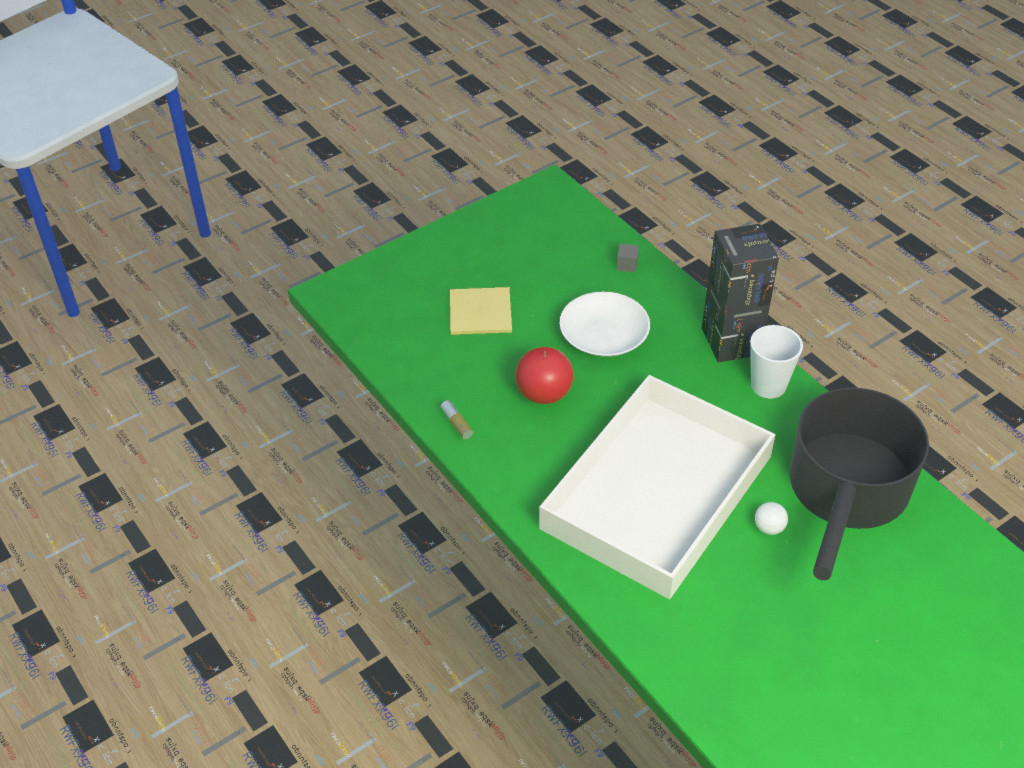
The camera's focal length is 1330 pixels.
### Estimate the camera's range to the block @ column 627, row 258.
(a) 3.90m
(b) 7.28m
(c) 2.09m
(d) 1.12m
(c) 2.09m

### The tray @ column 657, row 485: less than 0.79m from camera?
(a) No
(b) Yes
(a) No

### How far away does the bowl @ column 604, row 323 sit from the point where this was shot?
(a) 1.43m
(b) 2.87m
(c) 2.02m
(c) 2.02m

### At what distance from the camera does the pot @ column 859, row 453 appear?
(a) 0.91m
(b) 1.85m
(b) 1.85m

